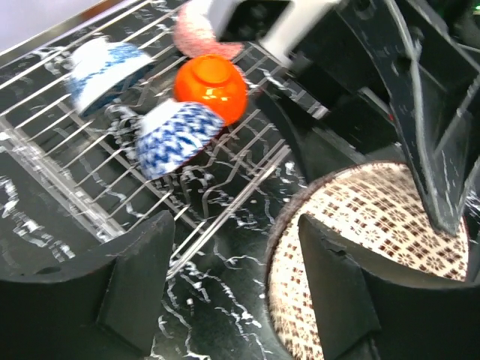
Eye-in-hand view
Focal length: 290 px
the pink bowl @ (193, 37) L-R distance from jaws	Left by 7.2 cm
distance from fingertips to the orange bowl @ (208, 80)	27.7 cm
forward gap from the fingertips along the gripper's pointing direction to the pink bowl @ (193, 37)	37.1 cm
left/right shift for the blue-white bowl @ (107, 67)	Left by 14.4 cm
